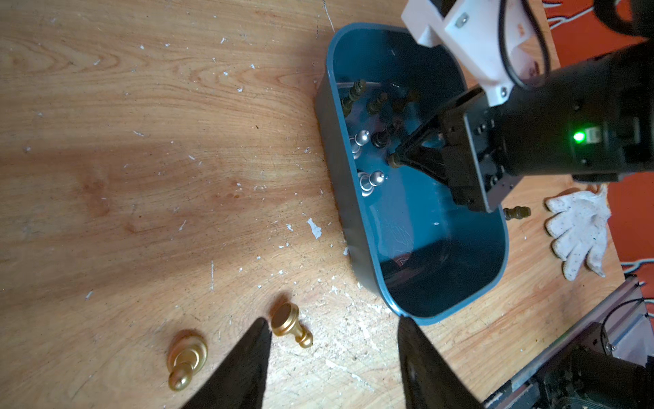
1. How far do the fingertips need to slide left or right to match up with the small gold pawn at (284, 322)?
Left by 3.5 cm.
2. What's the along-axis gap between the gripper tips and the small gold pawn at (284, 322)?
About 5.5 cm.
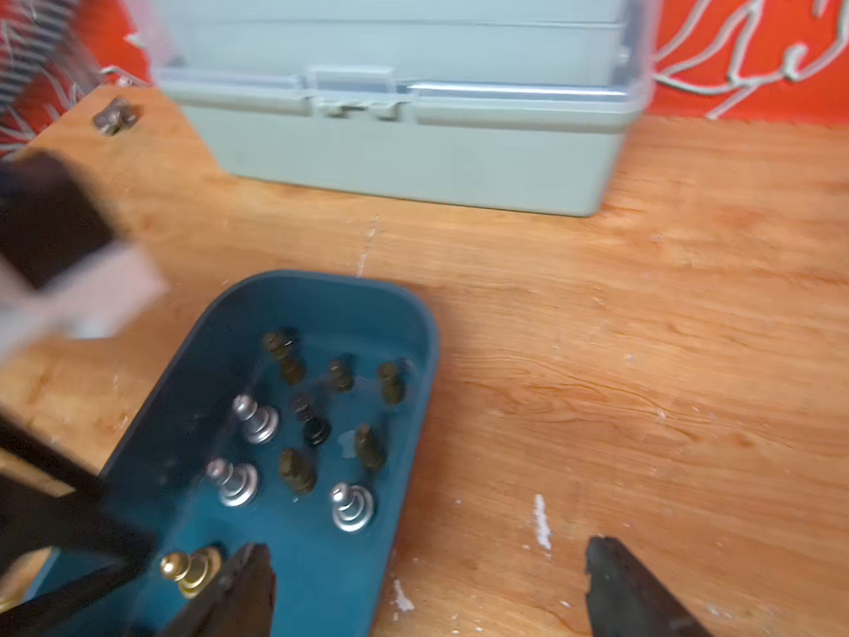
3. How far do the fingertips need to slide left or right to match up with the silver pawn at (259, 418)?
Left by 12.0 cm.
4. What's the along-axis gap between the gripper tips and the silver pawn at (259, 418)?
About 17.7 cm.
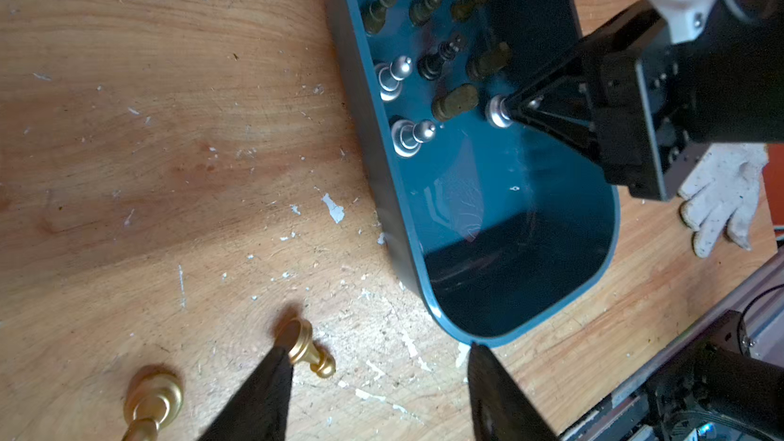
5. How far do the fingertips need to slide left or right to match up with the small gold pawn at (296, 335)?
Left by 4.4 cm.
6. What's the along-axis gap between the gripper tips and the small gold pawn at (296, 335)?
About 5.8 cm.
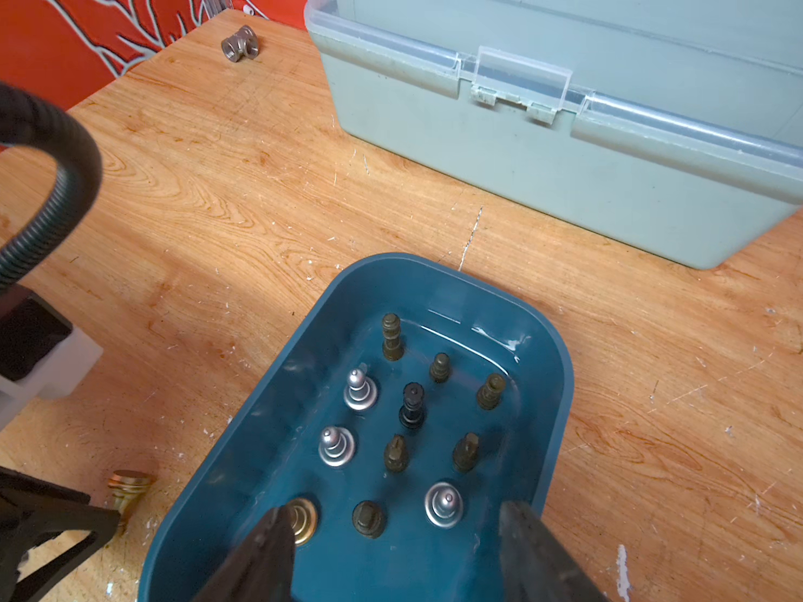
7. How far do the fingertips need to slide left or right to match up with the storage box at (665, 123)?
Right by 17.8 cm.
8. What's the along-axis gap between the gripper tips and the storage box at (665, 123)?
About 20.9 cm.
